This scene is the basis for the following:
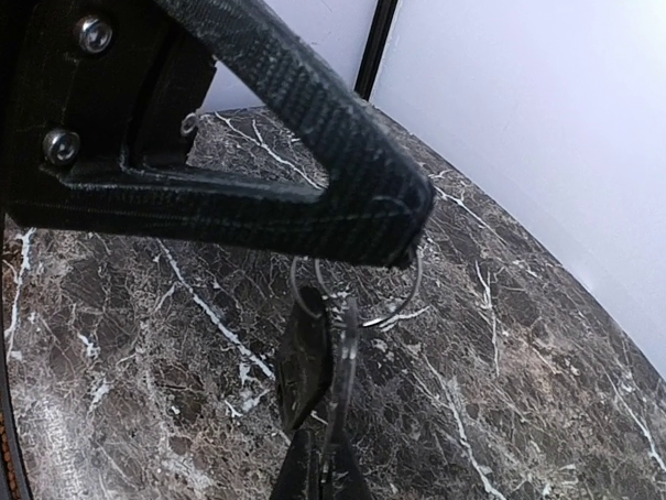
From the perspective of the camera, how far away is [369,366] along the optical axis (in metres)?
0.33

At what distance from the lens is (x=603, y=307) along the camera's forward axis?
1.664 feet

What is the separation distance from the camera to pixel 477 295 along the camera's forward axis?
16.91 inches

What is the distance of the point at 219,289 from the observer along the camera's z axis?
1.154ft

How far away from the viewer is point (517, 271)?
0.48 meters

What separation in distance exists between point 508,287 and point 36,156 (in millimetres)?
495

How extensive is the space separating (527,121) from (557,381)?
41.5cm

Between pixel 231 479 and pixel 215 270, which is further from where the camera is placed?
pixel 215 270

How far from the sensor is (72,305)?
29.1cm

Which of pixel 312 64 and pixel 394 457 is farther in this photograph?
pixel 394 457

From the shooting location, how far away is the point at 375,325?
36.6 centimetres

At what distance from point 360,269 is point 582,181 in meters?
0.40

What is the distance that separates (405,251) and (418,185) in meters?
0.01

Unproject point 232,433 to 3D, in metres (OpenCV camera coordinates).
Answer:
(-0.075, 0.140, 0.257)

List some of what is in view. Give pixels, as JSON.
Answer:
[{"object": "silvery key", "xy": [345, 351]}, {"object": "dark key", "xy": [306, 357]}, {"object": "thin wire keyring", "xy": [407, 300]}]

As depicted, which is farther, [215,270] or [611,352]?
[611,352]

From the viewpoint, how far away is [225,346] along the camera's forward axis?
0.31 m

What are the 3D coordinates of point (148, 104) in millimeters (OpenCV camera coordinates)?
(-38, -30, 67)
